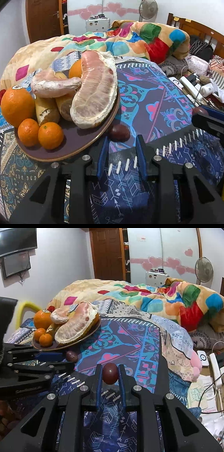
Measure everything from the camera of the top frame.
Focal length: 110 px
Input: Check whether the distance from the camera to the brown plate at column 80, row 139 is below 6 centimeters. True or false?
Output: false
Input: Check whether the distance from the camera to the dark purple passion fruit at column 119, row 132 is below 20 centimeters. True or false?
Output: true
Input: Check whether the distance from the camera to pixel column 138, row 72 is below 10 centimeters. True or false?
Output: false
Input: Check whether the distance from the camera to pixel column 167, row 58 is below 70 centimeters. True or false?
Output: true
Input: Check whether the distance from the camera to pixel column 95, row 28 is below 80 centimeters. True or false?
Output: false
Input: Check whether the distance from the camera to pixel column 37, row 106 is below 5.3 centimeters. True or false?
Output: false
